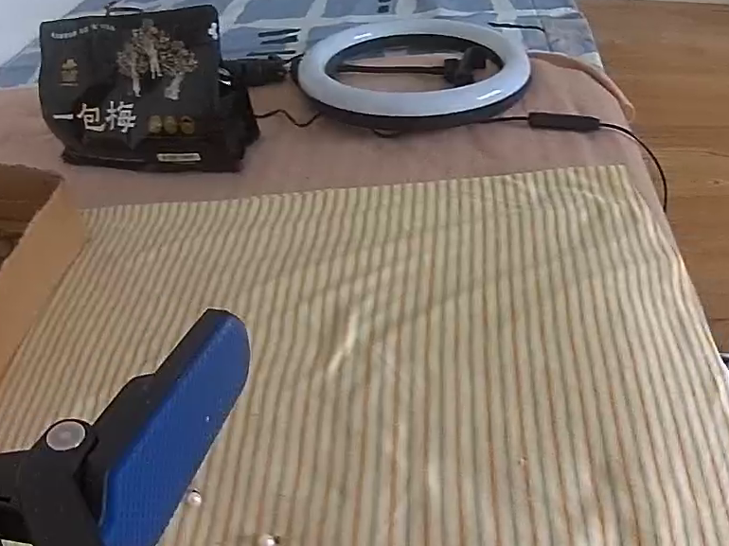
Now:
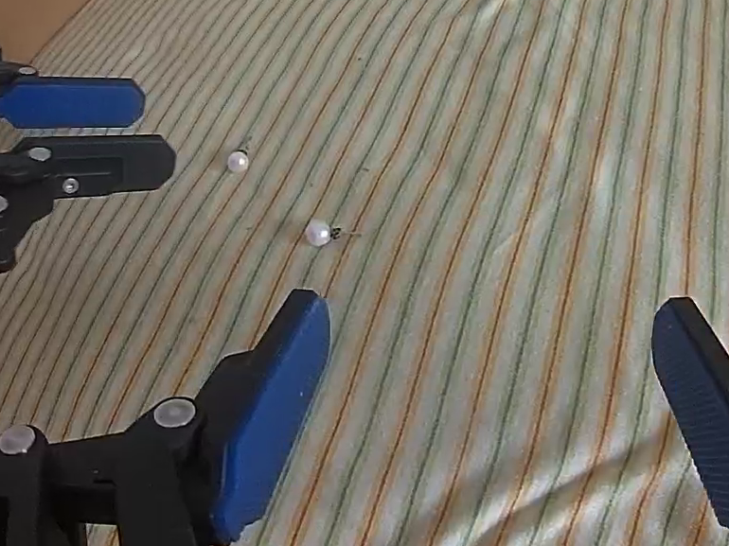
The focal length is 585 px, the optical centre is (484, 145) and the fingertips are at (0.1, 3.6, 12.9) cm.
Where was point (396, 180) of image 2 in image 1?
[304, 500]
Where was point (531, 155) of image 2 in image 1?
[385, 470]
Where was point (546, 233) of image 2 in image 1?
[406, 518]
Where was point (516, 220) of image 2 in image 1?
[385, 514]
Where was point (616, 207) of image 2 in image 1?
[445, 494]
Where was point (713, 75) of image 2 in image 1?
[496, 383]
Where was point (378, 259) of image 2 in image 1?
out of view
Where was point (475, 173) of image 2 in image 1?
[353, 488]
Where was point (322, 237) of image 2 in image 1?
[269, 543]
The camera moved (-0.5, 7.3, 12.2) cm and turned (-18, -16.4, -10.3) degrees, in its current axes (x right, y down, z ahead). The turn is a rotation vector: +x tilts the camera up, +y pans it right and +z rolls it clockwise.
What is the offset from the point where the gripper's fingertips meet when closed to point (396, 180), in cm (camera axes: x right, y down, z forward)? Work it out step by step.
Same point in image 1: (304, 500)
Lens distortion: too large to triangulate
Estimated depth: about 20.7 cm
Right of the camera = (x - centre x) * depth / focal length = (396 - 484) * 20.7 / 585 = -3.1 cm
Down from the camera = (y - centre y) * depth / focal length = (180 - 145) * 20.7 / 585 = 1.2 cm
From the fingertips = (right, down, depth) - fingertips = (-3.1, 1.2, 20.7) - (0.1, 3.6, 12.9) = (-3.2, -2.4, 7.8) cm
Is that point where the fingertips would close? no
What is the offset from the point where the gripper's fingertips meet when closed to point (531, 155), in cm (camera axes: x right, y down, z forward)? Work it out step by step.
Same point in image 1: (385, 470)
Lens distortion: too large to triangulate
Estimated depth: about 20.9 cm
Right of the camera = (x - centre x) * depth / focal length = (531 - 484) * 20.9 / 585 = 1.7 cm
Down from the camera = (y - centre y) * depth / focal length = (155 - 145) * 20.9 / 585 = 0.4 cm
From the fingertips = (right, down, depth) - fingertips = (1.7, 0.4, 20.9) - (0.1, 3.6, 12.9) = (1.6, -3.2, 8.0) cm
Is that point where the fingertips would close? no
